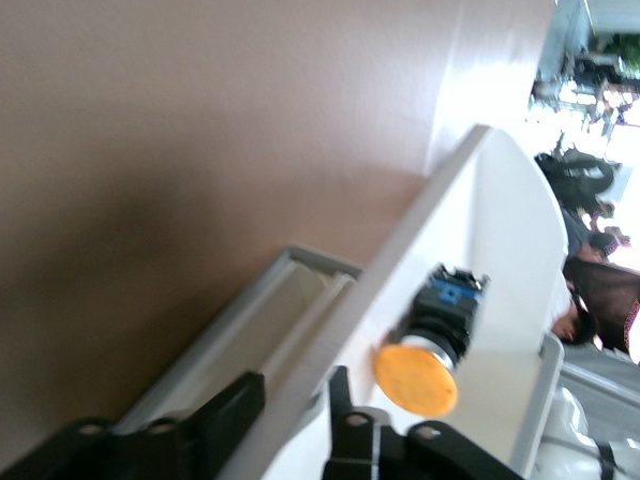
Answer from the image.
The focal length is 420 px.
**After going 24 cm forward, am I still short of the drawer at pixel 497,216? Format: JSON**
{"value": false}

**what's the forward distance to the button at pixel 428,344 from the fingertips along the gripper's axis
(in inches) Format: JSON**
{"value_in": 1.7}

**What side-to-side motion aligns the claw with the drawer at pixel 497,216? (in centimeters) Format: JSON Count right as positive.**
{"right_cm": 13.6}

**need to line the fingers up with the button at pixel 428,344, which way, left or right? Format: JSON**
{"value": "right"}

